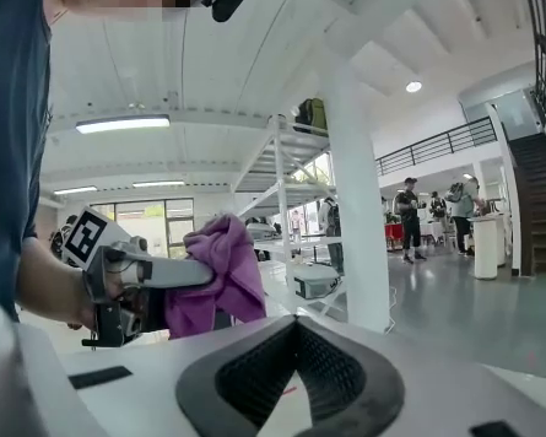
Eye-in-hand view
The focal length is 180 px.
Compute the depth of the spot at pixel <163, 163> in camera coordinates. In feet, please. Format: JSON
Answer: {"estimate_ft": 12.8}
which of the spot at pixel <290, 262> and the spot at pixel <334, 192> does the camera see from farther away
Format: JSON
Answer: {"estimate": "spot at pixel <334, 192>"}
what is distance of the spot at pixel <311, 149> to the camera
In feet, please. Format: JSON
Answer: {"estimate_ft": 5.4}
dist the spot at pixel <425, 332> to the spot at pixel <311, 149> (feet)? Format: JSON
Answer: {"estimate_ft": 5.9}
Quick check: how far is the spot at pixel <334, 192> from the spot at pixel <177, 166> (feet)? Format: JSON
Answer: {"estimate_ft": 12.7}
